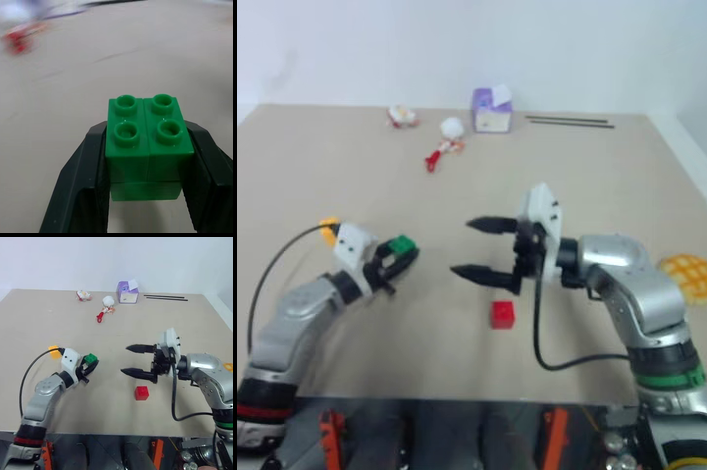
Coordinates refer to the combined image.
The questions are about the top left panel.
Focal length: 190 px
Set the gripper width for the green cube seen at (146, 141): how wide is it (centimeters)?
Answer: ~3.1 centimeters.
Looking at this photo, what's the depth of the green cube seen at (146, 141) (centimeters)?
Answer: ~7.1 centimeters.
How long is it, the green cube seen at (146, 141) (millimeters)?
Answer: ~50 millimeters.
